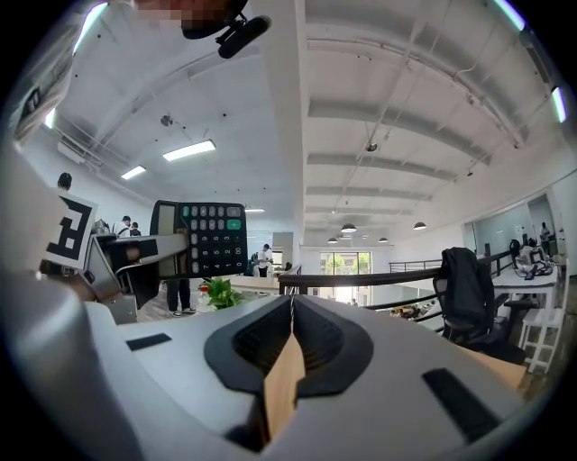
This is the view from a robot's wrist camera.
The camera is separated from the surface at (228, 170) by 3.91 metres.
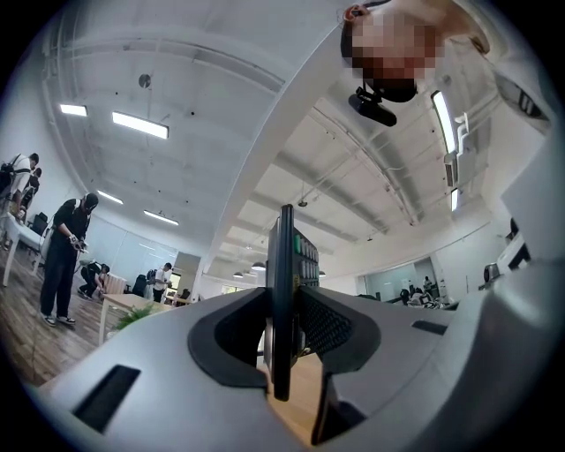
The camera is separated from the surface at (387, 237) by 4.77 metres.
